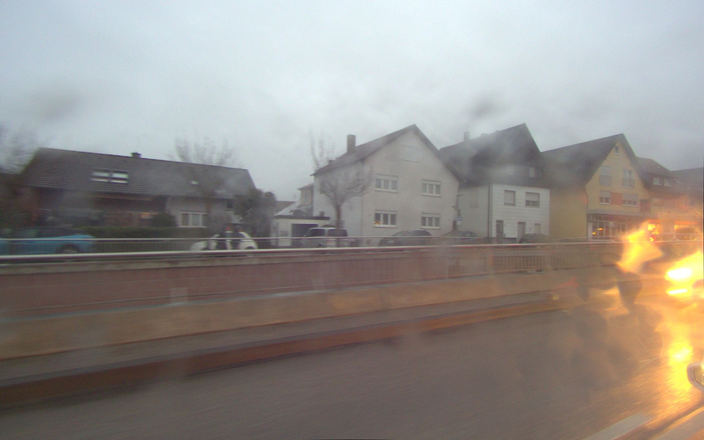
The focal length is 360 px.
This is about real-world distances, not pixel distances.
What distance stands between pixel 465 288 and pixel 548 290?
6.17ft

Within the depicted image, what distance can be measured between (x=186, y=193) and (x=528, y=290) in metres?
29.4

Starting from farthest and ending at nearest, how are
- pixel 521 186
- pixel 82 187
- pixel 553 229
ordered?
1. pixel 553 229
2. pixel 521 186
3. pixel 82 187

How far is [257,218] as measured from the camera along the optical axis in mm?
30728

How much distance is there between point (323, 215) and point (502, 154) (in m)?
19.5

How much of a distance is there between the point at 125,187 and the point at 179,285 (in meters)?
21.1

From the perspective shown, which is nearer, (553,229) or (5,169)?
(5,169)

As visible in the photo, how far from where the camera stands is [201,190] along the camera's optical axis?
14.5m

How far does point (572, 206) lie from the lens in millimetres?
41610

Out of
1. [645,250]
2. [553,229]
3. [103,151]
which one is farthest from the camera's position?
[553,229]

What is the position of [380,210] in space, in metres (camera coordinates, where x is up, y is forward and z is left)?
(0.92, 29.07, -2.08)

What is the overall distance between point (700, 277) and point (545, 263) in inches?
106

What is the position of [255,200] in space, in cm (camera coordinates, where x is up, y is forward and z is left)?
(181, 3026, 833)

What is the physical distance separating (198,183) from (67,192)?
1969 centimetres

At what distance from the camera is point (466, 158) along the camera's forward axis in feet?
133

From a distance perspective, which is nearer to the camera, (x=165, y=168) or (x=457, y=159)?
(x=165, y=168)

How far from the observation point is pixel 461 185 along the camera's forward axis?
4036 cm

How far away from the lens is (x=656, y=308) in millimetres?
6957

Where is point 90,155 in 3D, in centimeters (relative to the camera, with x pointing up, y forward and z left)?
(565, 3165, 2317)

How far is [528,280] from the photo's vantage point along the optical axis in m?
8.06

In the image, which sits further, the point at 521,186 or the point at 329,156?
the point at 521,186

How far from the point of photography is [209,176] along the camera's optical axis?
14390 millimetres

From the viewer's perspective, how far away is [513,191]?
3790cm
